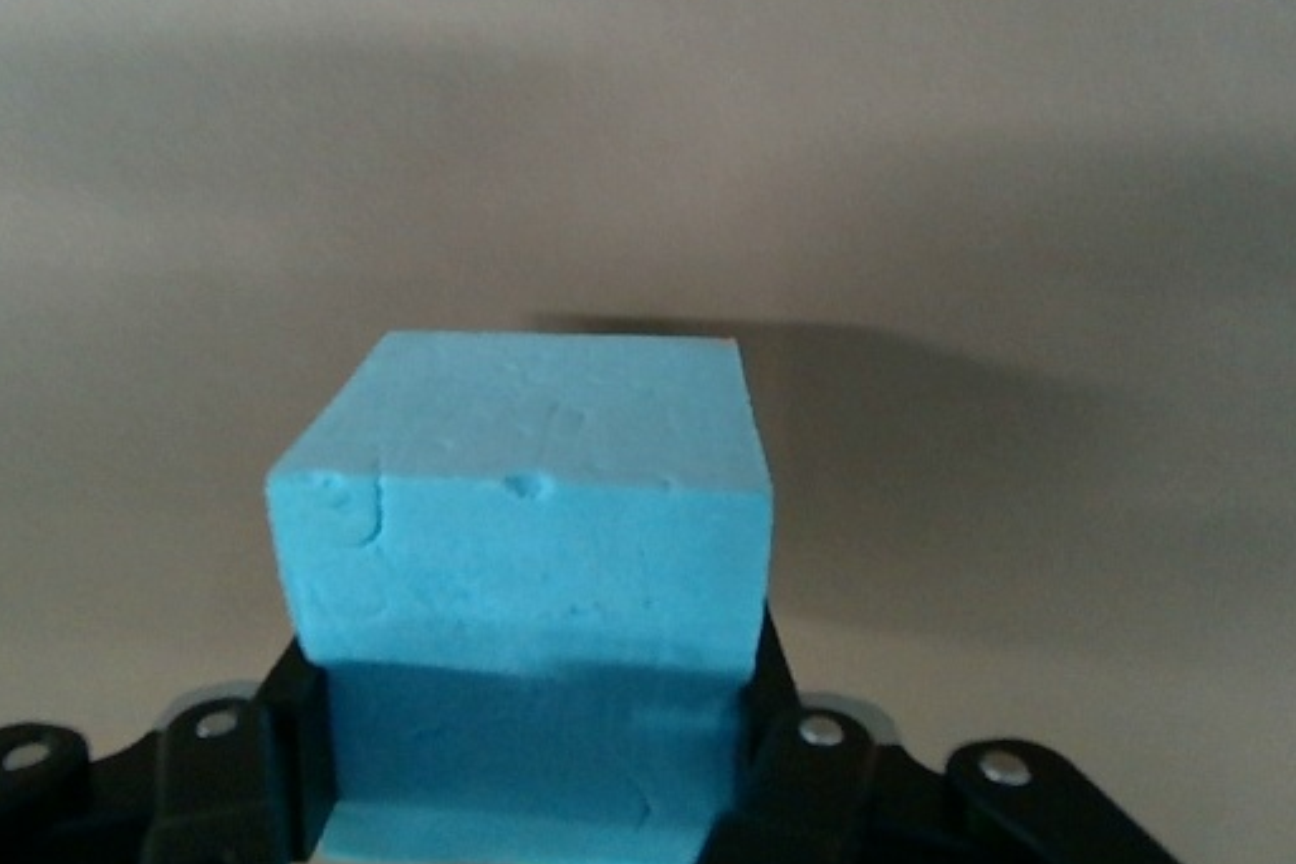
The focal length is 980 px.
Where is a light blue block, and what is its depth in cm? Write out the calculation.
Location: (524, 524)
Edges: (286, 600), (761, 609)
Apparent span = sqrt((761 - 286)^2 + (609 - 600)^2) = 475 px
True span: about 6.0 cm
Distance from the camera = focal length * true span / apparent span = 980 * 6.0 / 475 = 12.4 cm
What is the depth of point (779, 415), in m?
0.208
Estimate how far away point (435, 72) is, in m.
0.195
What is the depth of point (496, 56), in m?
0.193
